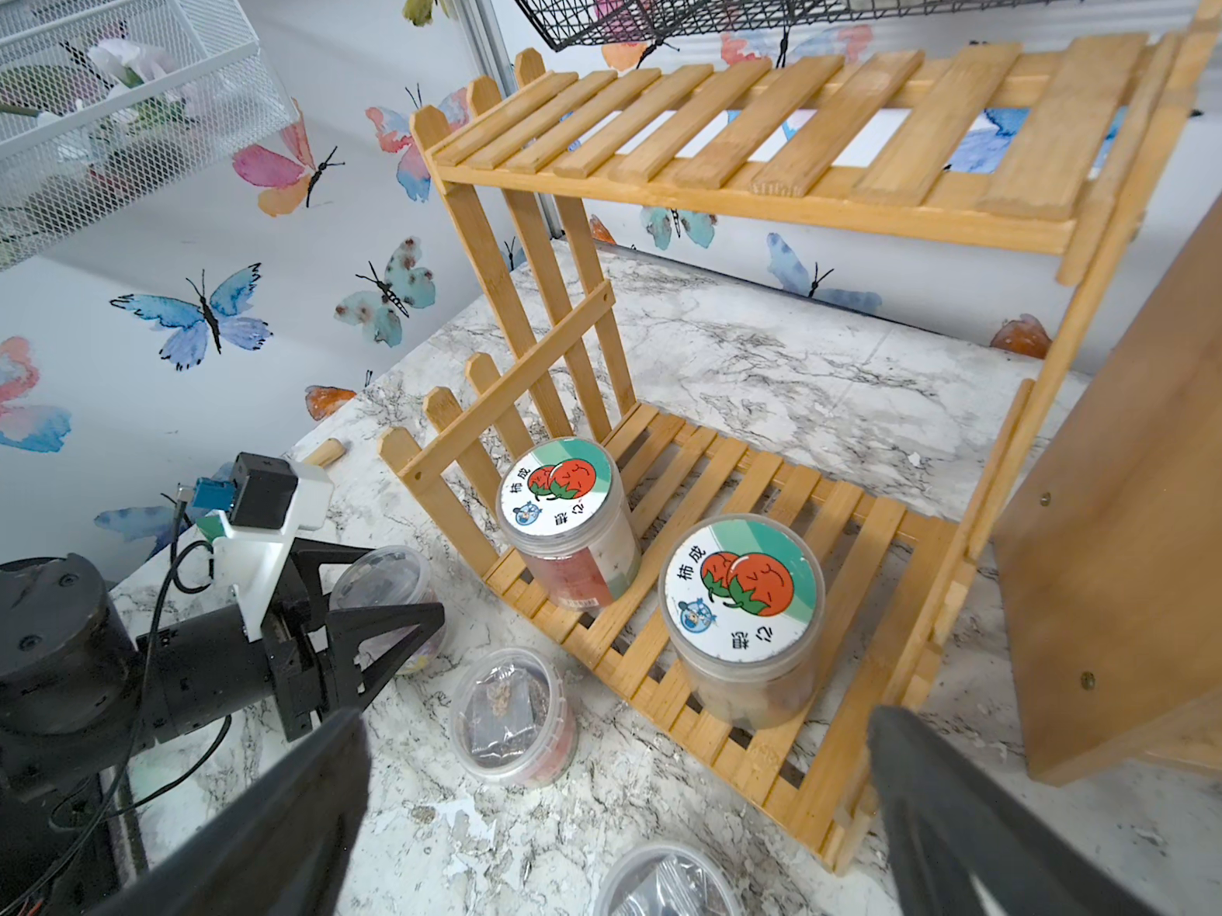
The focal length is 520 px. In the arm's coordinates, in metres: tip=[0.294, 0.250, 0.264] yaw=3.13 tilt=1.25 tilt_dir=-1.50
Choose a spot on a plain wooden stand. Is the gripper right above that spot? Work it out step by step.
Plain wooden stand: at (1039, 209)
Spot straight below the gripper: (711, 897)
Error right in the picture ≈ 0.113 m
Error up in the picture ≈ 0.098 m
Picture right, in the arm's axes = (cos(yaw), sin(yaw)) = (cos(3.13), sin(3.13)) = (-1.000, 0.012)
Picture up, in the arm's axes = (-sin(yaw), cos(yaw)) = (-0.012, -1.000)
Move = error right * picture right + error up * picture up = 0.113 * (-1.000, 0.012) + 0.098 * (-0.012, -1.000) = (-0.114, -0.097) m
Target = tip + move = (0.294, 0.250) + (-0.114, -0.097) = (0.180, 0.153) m
Length of the move = sqrt((-0.114)^2 + (-0.097)^2) = 0.150 m
Lined up (within 0.02 m)? 0.150 >= 0.02, so no
